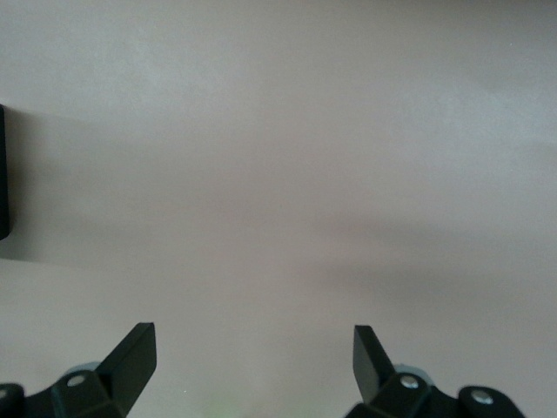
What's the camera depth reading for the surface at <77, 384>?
11.2 cm
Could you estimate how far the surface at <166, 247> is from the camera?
57.7 cm
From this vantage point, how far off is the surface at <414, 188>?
55.2 cm
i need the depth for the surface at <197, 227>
56.9 cm
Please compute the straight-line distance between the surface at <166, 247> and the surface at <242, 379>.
28.8 cm
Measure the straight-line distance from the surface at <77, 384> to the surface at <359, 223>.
49.6 cm
